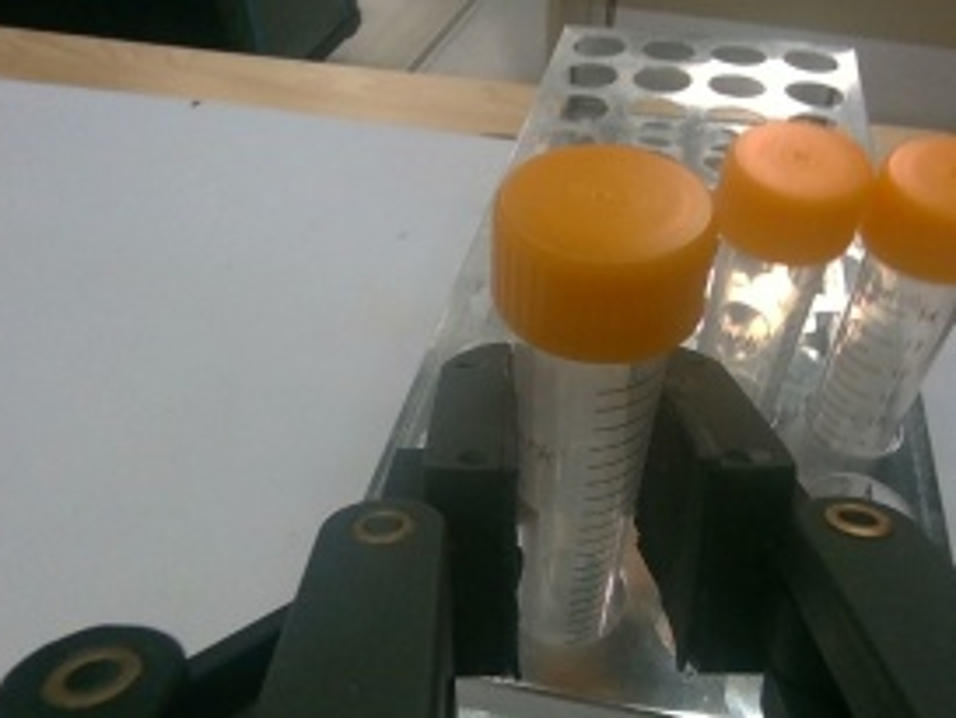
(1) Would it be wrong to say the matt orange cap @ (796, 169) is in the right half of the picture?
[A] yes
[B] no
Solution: [B] no
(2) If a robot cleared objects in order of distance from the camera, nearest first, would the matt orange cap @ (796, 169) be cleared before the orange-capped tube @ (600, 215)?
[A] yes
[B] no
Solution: [B] no
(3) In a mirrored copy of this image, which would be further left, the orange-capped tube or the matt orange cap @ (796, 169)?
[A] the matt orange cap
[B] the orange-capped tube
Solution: [A] the matt orange cap
